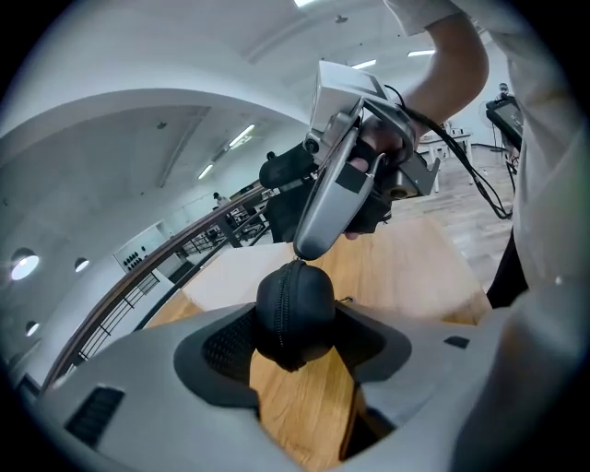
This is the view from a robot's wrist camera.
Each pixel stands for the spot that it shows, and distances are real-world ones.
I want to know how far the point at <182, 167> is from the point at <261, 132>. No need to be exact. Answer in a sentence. The distance of the point at <182, 167> from the point at <261, 132> is about 9 feet.
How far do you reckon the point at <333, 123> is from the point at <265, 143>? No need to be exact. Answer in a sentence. A straight line from the point at <333, 123> to the point at <265, 143> would be 16 feet long.
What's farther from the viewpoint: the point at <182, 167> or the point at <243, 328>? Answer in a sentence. Between the point at <182, 167> and the point at <243, 328>, the one lying at greater depth is the point at <182, 167>.
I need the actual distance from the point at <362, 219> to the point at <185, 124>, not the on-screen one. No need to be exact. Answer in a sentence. The segment joining the point at <362, 219> and the point at <185, 124> has a length of 13 feet.
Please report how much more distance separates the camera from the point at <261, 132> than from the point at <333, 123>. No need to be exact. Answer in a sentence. Behind the point at <333, 123>, at a greater camera distance, sits the point at <261, 132>, by 12 feet.
